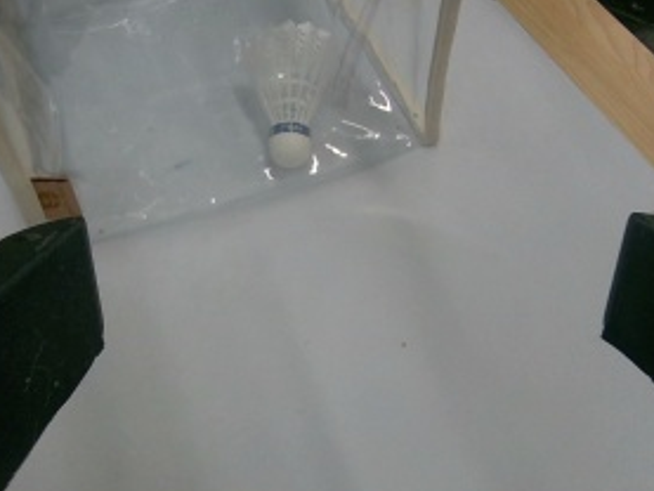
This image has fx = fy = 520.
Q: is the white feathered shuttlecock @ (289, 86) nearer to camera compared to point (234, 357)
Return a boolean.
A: False
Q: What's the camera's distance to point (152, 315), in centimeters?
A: About 27.3 cm.
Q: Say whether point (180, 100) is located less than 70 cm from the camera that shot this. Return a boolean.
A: True
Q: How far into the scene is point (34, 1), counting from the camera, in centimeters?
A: About 38.9 cm.
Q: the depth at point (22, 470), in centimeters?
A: About 23.4 cm.
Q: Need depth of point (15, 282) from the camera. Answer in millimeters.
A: About 66 mm.
